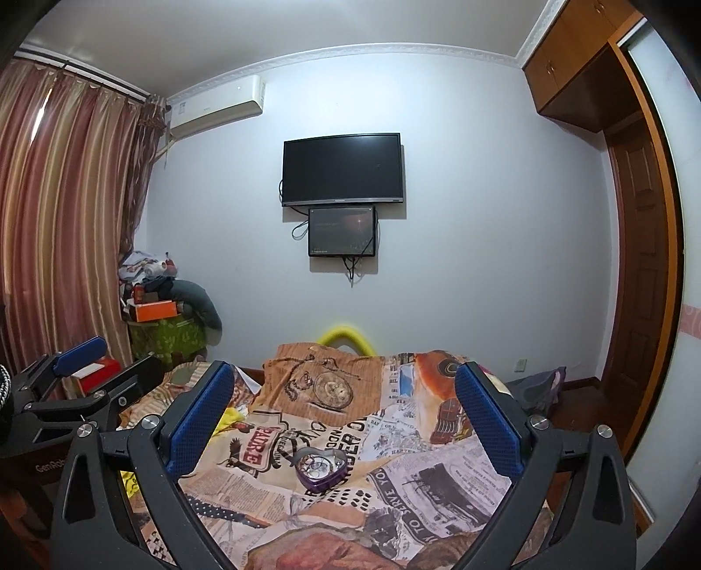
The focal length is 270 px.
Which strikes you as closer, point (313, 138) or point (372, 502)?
point (372, 502)

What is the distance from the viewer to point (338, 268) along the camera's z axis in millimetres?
1639

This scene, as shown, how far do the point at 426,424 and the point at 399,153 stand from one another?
1414 millimetres

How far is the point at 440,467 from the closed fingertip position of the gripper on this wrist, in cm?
42.8

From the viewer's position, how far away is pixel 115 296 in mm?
1400

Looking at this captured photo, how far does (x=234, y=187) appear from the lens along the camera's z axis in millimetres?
1696

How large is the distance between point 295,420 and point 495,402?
0.71 meters

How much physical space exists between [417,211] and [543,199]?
905 millimetres

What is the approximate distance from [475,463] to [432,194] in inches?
56.99

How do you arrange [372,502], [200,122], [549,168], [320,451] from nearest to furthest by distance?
1. [372,502]
2. [320,451]
3. [549,168]
4. [200,122]

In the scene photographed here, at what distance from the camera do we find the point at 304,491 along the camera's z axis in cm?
38.1

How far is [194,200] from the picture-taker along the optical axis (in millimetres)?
1766

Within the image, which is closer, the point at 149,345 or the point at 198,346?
the point at 149,345

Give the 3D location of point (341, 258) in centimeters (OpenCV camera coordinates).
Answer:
(0.1, -19.2, 162.5)

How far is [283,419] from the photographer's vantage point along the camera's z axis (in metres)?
0.69

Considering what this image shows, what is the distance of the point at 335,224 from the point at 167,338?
1.27m

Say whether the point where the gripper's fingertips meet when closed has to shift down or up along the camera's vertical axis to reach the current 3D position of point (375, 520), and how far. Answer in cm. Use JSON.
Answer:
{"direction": "down", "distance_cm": 28.6}

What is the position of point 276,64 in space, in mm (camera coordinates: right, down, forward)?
(-502, -1736, 1497)

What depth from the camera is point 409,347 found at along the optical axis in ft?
5.32

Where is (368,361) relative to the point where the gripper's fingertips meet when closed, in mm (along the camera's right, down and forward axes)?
(102, 236, 882)

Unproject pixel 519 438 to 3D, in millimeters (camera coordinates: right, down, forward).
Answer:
(60, 50, 67)

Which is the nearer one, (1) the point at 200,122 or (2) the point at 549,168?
(2) the point at 549,168

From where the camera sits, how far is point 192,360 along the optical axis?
168.5 cm

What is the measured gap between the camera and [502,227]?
4.689ft

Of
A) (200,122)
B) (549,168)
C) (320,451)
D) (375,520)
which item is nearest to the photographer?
(375,520)

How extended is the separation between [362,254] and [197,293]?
43.34 inches

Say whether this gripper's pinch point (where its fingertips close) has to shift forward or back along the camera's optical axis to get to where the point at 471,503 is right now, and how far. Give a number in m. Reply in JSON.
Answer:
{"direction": "forward", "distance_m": 0.162}
